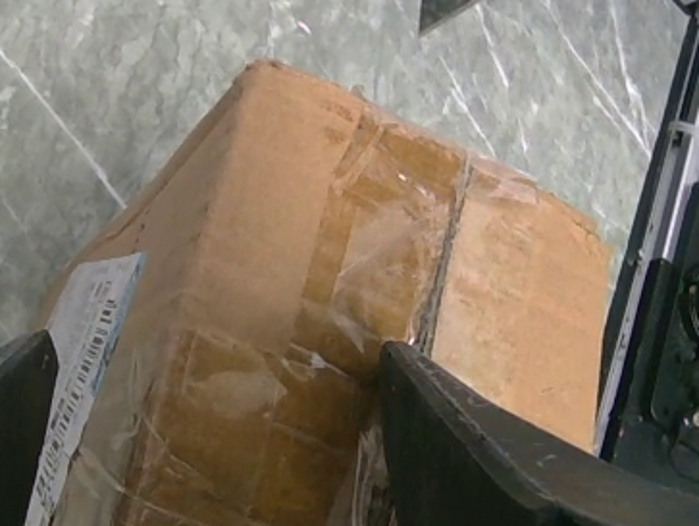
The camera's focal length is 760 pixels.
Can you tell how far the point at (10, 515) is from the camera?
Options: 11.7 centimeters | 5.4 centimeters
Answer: 11.7 centimeters
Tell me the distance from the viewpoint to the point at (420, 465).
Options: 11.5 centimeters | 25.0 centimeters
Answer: 11.5 centimeters
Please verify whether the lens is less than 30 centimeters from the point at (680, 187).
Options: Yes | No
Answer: No
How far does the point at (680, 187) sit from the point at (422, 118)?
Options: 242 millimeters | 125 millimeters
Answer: 242 millimeters
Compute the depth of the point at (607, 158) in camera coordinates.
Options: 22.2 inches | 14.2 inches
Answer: 22.2 inches
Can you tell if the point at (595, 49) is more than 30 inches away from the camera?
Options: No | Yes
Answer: No
